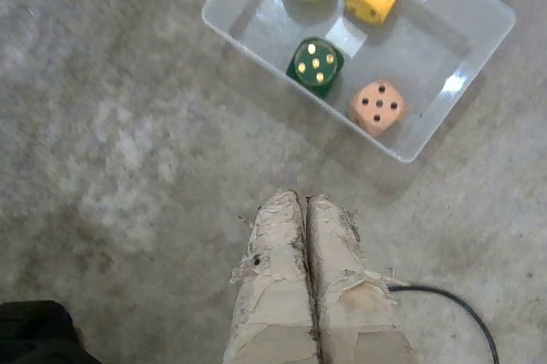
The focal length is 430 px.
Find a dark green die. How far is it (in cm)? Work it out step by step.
Position in the image: (315, 64)
Opposite edges: (302, 85), (330, 43)
Apparent size = sqrt((330 - 302)**2 + (85 - 43)**2) = 50 px
True size ~ 5.1 cm
Depth = focal length * true size / apparent size = 430 * 5.1 / 50 = 43.9 cm
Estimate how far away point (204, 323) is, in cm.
54.8
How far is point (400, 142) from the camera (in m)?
0.505
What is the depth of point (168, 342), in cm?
55.4
